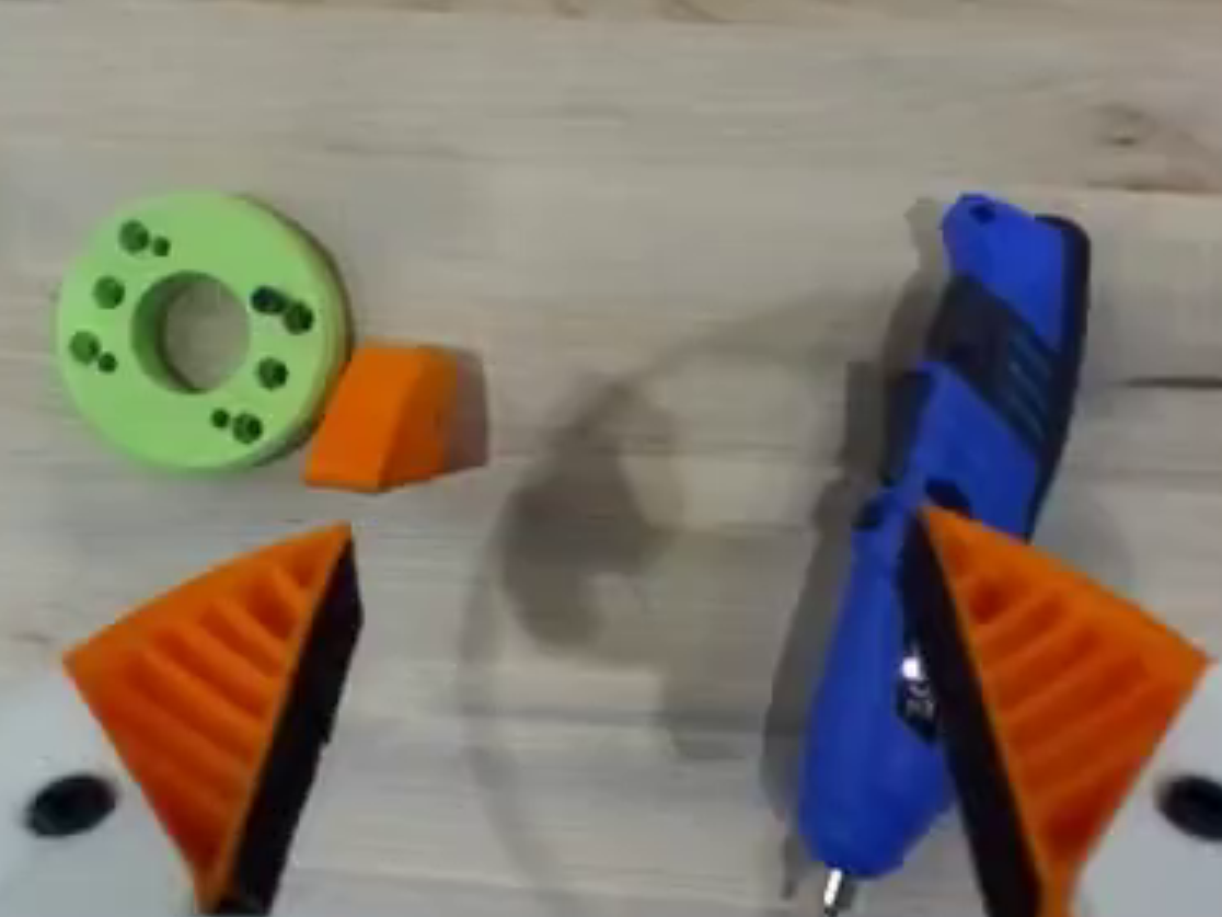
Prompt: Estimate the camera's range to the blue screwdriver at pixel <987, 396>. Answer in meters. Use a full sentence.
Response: The range from the camera to the blue screwdriver at pixel <987, 396> is 0.344 meters.

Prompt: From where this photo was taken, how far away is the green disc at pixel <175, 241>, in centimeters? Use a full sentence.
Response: Measured from the camera, the green disc at pixel <175, 241> is 37.2 centimeters away.

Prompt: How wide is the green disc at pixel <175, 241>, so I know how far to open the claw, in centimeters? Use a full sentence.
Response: The width of the green disc at pixel <175, 241> is 9.0 centimeters.

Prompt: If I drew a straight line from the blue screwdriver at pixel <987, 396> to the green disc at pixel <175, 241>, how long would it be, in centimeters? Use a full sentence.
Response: A string stretched from the blue screwdriver at pixel <987, 396> to the green disc at pixel <175, 241> would measure 24.9 centimeters.

